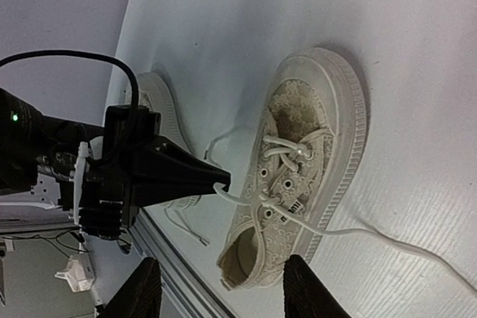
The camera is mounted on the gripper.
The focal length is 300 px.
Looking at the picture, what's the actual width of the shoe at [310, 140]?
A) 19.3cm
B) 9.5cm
B)
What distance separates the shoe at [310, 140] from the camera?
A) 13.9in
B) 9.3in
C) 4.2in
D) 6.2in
B)
